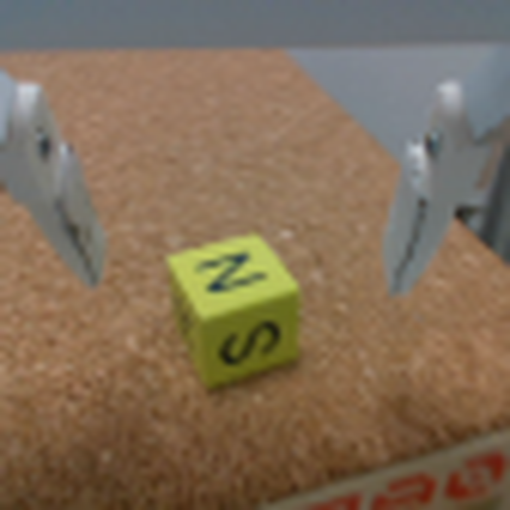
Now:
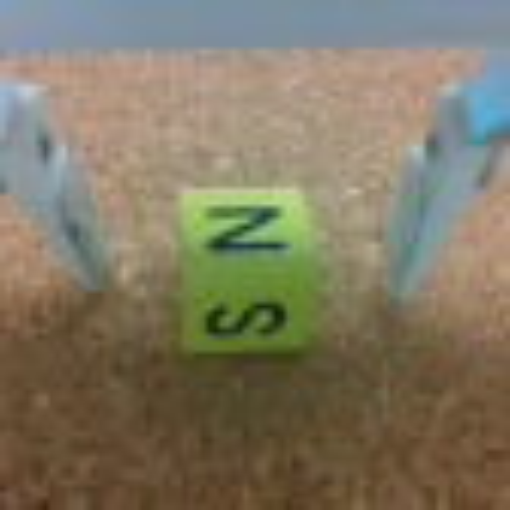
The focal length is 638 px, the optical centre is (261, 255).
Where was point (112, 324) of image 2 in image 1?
[137, 384]
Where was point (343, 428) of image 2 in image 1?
[349, 405]
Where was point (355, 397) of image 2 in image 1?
[349, 381]
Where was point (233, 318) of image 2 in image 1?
[241, 344]
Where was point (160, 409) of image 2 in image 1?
[204, 434]
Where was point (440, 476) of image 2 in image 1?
[432, 417]
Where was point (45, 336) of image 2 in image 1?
[85, 409]
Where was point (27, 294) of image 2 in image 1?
[55, 381]
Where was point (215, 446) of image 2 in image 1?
[258, 448]
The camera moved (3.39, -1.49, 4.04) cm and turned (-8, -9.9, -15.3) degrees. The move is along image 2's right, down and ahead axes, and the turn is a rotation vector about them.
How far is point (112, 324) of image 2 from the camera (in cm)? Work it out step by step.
In image 1: (137, 384)
Lens distortion: small
With the camera's turn undone = (137, 384) rotated by (8, 9.9, 15.3) degrees = (232, 271)
Shift in x = 232 - 112 = 120 px
Pixels from centre = 232 - 261 = -29 px
Depth = (focal length * move right - pixels from centre * move ahead) / shift = (638 * 3.39 - (-29) * 4.04) / 120 = (2162.82 - (-117.16)) / 120 = 2279.98 / 120 = 19.0 cm
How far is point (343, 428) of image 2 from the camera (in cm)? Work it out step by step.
In image 1: (349, 405)
Lens distortion: small
With the camera's turn undone = (349, 405) rotated by (8, 9.9, 15.3) degrees = (428, 350)
Shift in x = 428 - 343 = 85 px
Pixels from centre = 428 - 261 = 167 px
Depth = (focal length * move right - pixels from centre * move ahead) / shift = (638 * 3.39 - 167 * 4.04) / 85 = (2162.82 - 674.68) / 85 = 1488.14 / 85 = 17.5 cm
